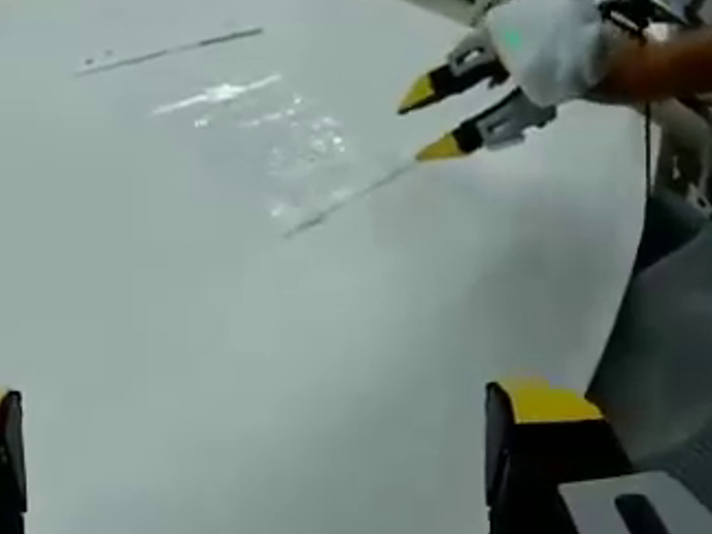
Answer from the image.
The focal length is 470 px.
Q1. From where the camera is, is the spot at x=557, y=97 the more distant one compared to the thin pale strip near x=168, y=51? Reply YES or NO.
A1. NO

Q2. distance from the spot at x=576, y=240 to the thin pale strip near x=168, y=51, in cm?
A2. 52.2 cm

Q3. Which lies at the greater depth: the spot at x=58, y=62 or the spot at x=152, y=326?
A3. the spot at x=58, y=62

Q4. Tell me the distance between the camera and the spot at x=262, y=368. Measure in cm.
A4. 25.5 cm

Q5. How far back from the lens is the spot at x=53, y=449, in cm?
A5. 18.7 cm

Q6. In this image, which is closer: the spot at x=445, y=317 or the spot at x=576, y=240?
A6. the spot at x=445, y=317

Q7. What distance is there between the spot at x=58, y=62 and the spot at x=152, y=326, in cm?
A7. 42.5 cm

